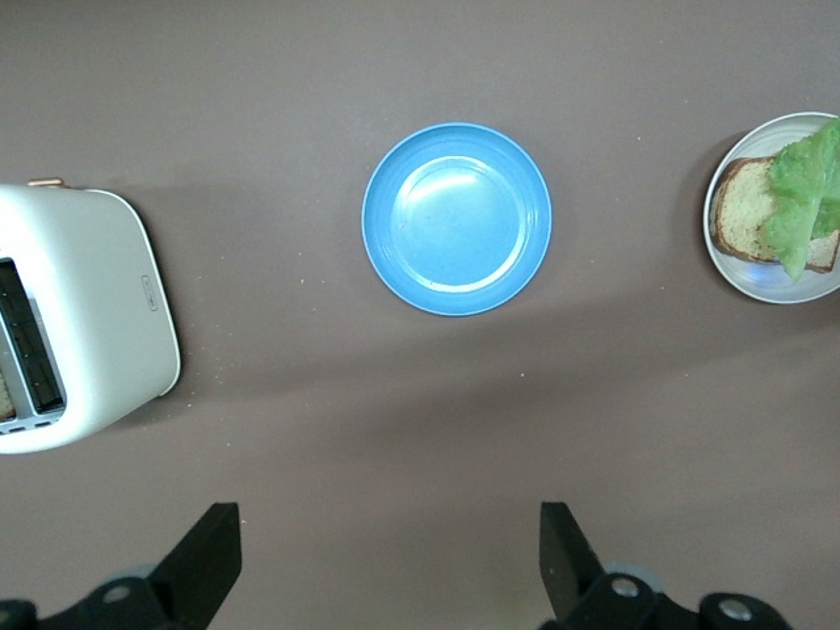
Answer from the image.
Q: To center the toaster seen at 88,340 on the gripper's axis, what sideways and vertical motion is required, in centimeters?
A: You'd move 27.1cm left and 2.3cm up.
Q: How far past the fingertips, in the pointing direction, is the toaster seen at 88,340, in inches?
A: The toaster seen at 88,340 is 10.2in ahead.
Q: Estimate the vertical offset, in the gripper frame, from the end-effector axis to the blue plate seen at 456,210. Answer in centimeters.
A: Move 14.6cm up.
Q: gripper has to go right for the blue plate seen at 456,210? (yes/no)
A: yes
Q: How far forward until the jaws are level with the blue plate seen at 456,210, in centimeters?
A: Estimated 39.5cm.
